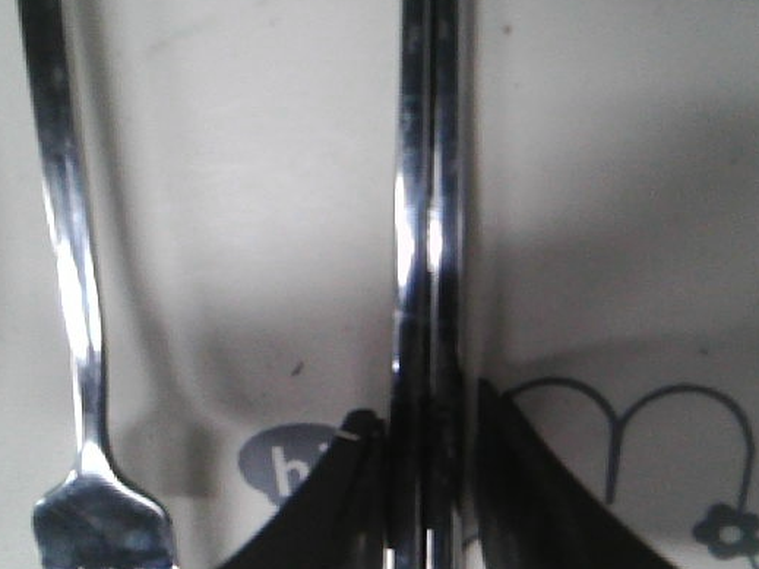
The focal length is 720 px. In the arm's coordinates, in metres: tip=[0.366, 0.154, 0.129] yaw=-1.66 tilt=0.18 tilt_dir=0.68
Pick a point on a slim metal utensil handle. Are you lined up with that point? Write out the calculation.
Slim metal utensil handle: pixel (35, 27)
Going straight down, the gripper lands at: (445, 445)
Offset right in the image ≈ -0.060 m
Offset up in the image ≈ 0.070 m
Image right, in the arm's axes = (cos(yaw), sin(yaw)) = (cos(-1.66), sin(-1.66)) = (-0.089, -0.996)
Image up, in the arm's axes = (-sin(yaw), cos(yaw)) = (0.996, -0.089)
Move = offset right × image right + offset up × image up = -0.060 × (-0.089, -0.996) + 0.070 × (0.996, -0.089) = (0.075, 0.054) m
New position = tip + move = (0.366, 0.154) + (0.075, 0.054) = (0.441, 0.208) m
Length of the move = √(0.075² + 0.054²) = 0.092 m
Lined up (within 0.02 m)? 0.092 ≥ 0.02, so no
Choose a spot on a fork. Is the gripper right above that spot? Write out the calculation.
Fork: pixel (103, 534)
Going straight down, the gripper lands at: (445, 445)
Offset right in the image ≈ -0.055 m
Offset up in the image ≈ -0.010 m
Image right, in the arm's axes = (cos(yaw), sin(yaw)) = (cos(-1.66), sin(-1.66)) = (-0.089, -0.996)
Image up, in the arm's axes = (-sin(yaw), cos(yaw)) = (0.996, -0.089)
Move = offset right × image right + offset up × image up = -0.055 × (-0.089, -0.996) + (-0.010) × (0.996, -0.089) = (-0.005, 0.056) m
New position = tip + move = (0.366, 0.154) + (-0.005, 0.056) = (0.361, 0.210) m
Length of the move = √((-0.005)² + 0.056²) = 0.056 m
Lined up (within 0.02 m)? 0.056 ≥ 0.02, so no
